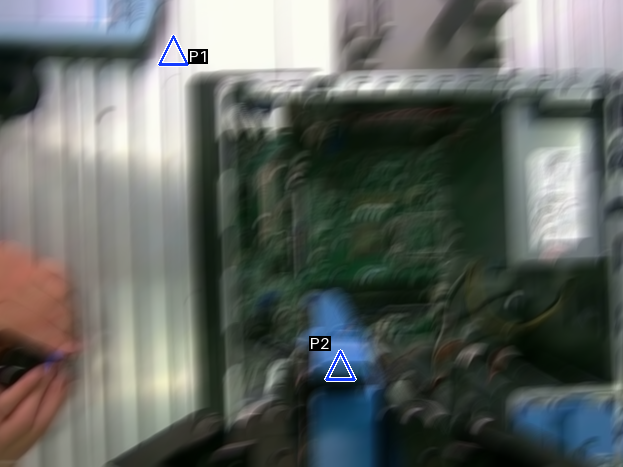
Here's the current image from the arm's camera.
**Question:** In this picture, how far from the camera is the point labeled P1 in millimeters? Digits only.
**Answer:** 472

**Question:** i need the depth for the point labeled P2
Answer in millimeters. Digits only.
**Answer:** 132

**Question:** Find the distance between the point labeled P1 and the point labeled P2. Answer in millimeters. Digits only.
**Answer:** 472

